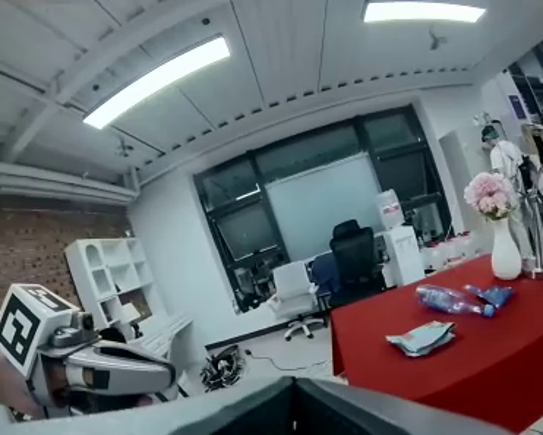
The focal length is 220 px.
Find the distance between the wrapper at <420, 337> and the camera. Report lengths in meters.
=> Approximately 0.40 m
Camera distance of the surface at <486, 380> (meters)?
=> Approximately 0.22 m
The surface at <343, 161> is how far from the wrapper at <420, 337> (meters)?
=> Approximately 3.14 m
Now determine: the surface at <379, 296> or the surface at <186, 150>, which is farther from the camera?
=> The surface at <186, 150>
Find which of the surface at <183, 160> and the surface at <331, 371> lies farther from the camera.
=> The surface at <183, 160>
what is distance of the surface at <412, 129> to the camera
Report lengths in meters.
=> Approximately 3.21 m
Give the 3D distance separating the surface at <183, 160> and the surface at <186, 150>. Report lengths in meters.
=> Approximately 0.15 m
